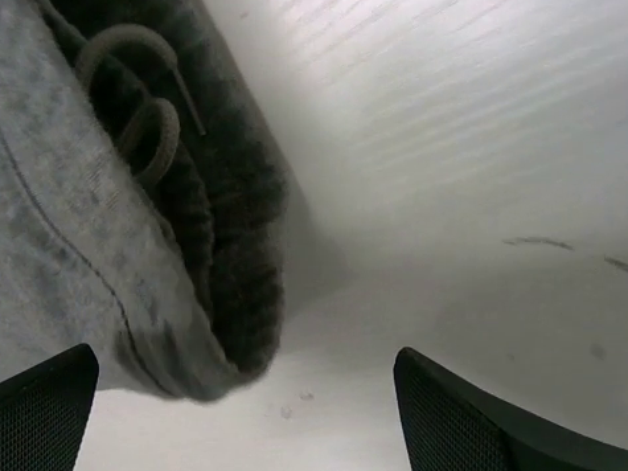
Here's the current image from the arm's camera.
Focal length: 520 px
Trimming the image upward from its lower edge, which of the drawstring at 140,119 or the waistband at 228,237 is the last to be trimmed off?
the drawstring
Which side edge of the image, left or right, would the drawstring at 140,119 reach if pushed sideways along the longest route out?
right
